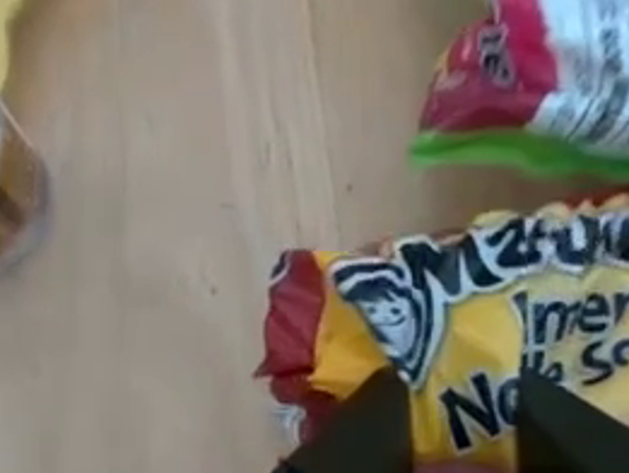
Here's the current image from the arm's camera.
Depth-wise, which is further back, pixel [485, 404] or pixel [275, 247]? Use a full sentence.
Between pixel [485, 404] and pixel [275, 247], the object deeper in the scene is pixel [275, 247].

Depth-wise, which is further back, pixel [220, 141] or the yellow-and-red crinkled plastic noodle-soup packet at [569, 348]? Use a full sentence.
Between pixel [220, 141] and the yellow-and-red crinkled plastic noodle-soup packet at [569, 348], the object deeper in the scene is pixel [220, 141].

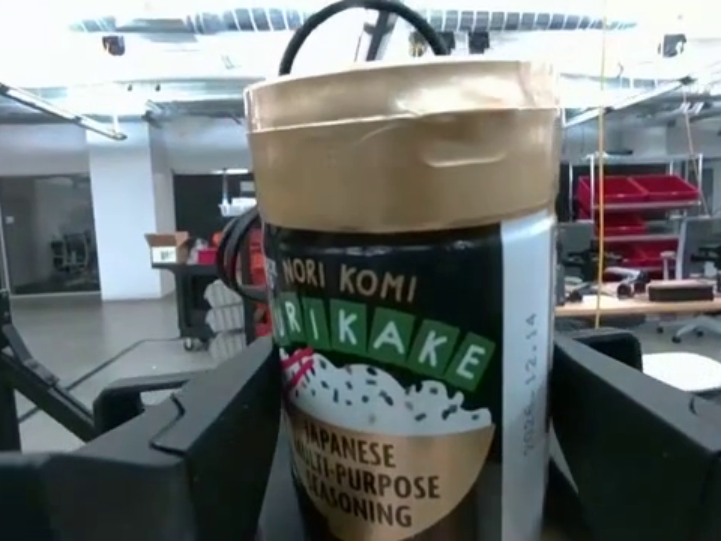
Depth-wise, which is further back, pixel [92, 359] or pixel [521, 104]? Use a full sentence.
Between pixel [92, 359] and pixel [521, 104], the object deeper in the scene is pixel [92, 359].

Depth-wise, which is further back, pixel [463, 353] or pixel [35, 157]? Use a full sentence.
Between pixel [463, 353] and pixel [35, 157], the object deeper in the scene is pixel [35, 157].

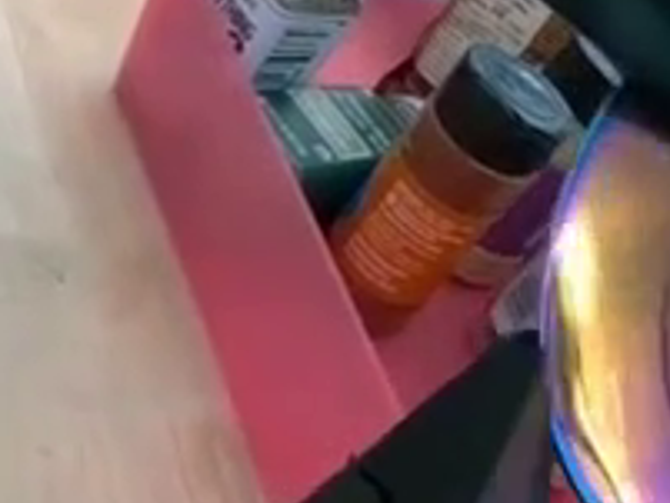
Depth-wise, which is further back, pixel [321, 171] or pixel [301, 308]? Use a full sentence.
Between pixel [321, 171] and pixel [301, 308], the object deeper in the scene is pixel [321, 171].

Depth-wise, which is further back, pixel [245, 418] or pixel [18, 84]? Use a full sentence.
Between pixel [245, 418] and pixel [18, 84], the object deeper in the scene is pixel [18, 84].

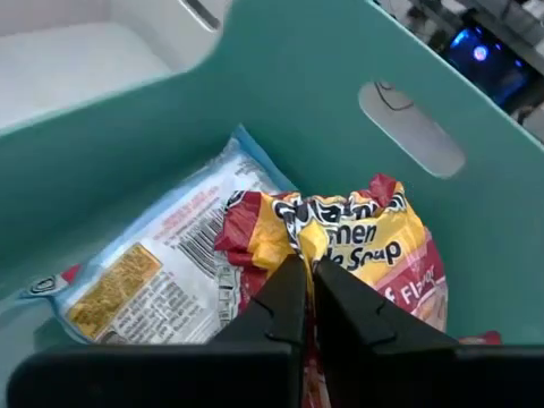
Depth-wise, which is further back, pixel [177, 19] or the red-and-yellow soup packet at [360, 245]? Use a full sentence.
Between pixel [177, 19] and the red-and-yellow soup packet at [360, 245], the object deeper in the scene is pixel [177, 19].

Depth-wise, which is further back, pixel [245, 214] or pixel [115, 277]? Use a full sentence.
Between pixel [245, 214] and pixel [115, 277], the object deeper in the scene is pixel [115, 277].

